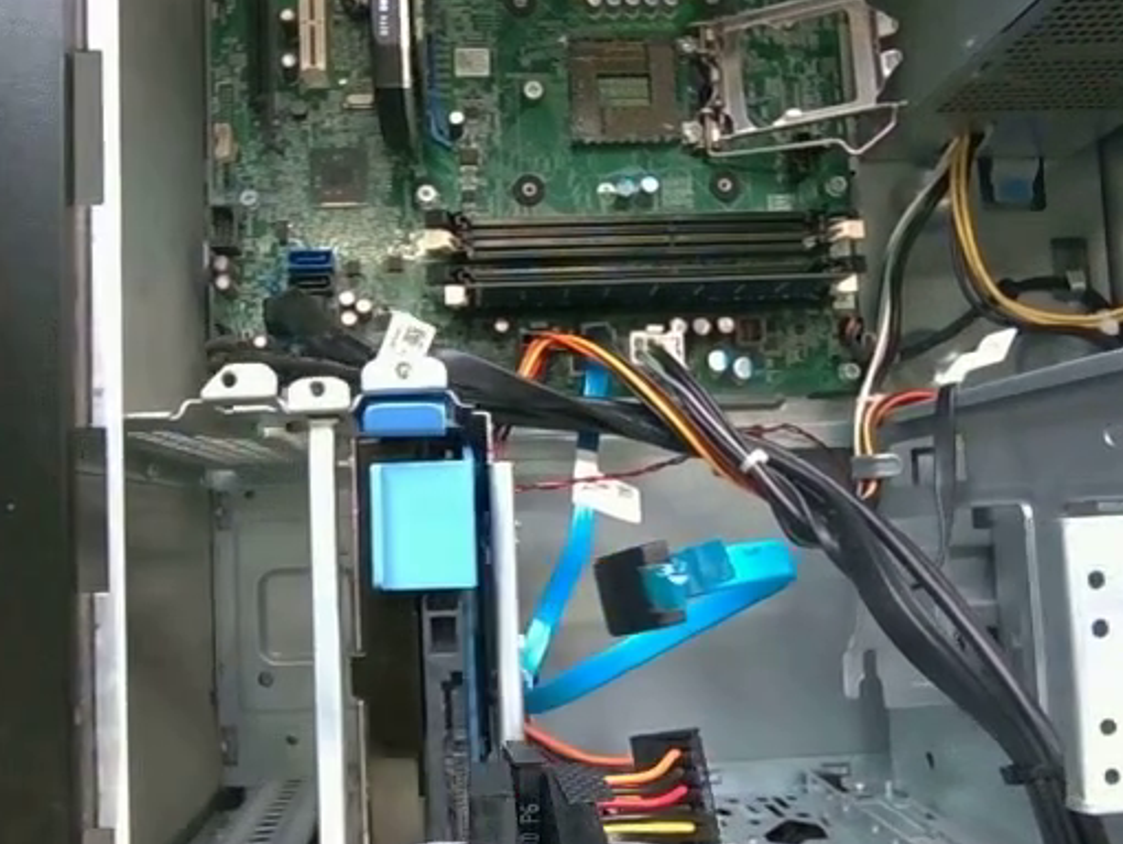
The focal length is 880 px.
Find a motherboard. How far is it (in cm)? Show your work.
Position in the image: (452, 139)
Edges: (210, 167), (848, 167)
Size in the image = 848 - 210 = 638 px
Physical size: about 24.2 cm
Depth = focal length * physical size / size in the image = 880 * 24.2 / 638 = 33.4 cm
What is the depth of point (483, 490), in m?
0.192
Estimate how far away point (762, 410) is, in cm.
33.5
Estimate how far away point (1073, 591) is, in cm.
17.9
